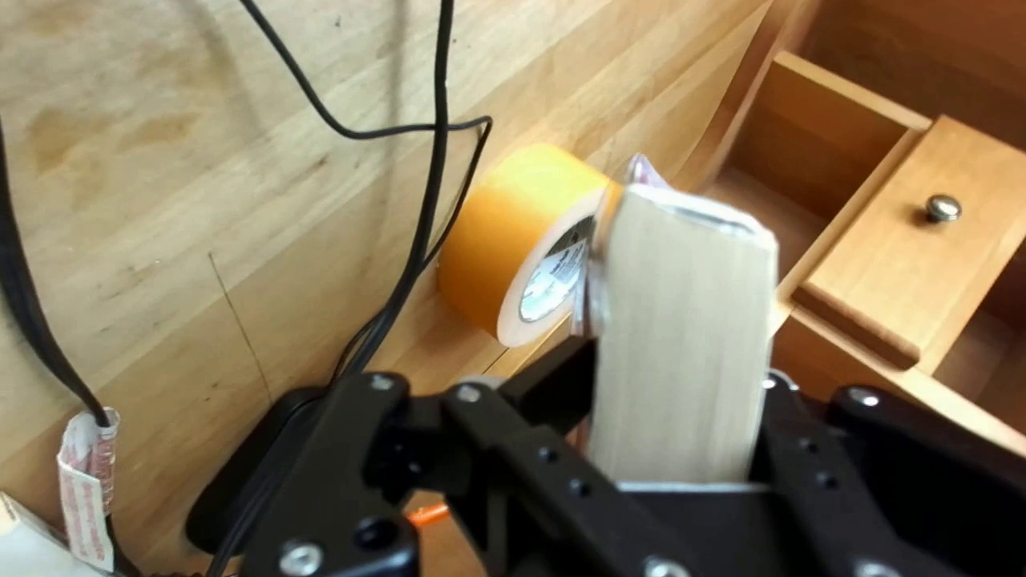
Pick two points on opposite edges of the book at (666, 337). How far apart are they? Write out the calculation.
Real size ≈ 3.8 cm
Endpoints: (598, 329), (768, 349)
Size in the image = √((768 - 598)² + (349 - 329)²) = 171 px
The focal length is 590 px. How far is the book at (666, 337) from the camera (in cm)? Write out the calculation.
Depth = focal length · real size / size in the image = 590 · 3.8 / 171 = 13.1 cm
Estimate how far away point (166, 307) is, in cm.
20.7
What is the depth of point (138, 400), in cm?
22.3
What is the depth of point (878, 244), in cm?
40.8
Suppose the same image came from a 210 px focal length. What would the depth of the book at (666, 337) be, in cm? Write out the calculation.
Depth = focal length · real size / size in the image = 210 · 3.8 / 171 = 4.7 cm
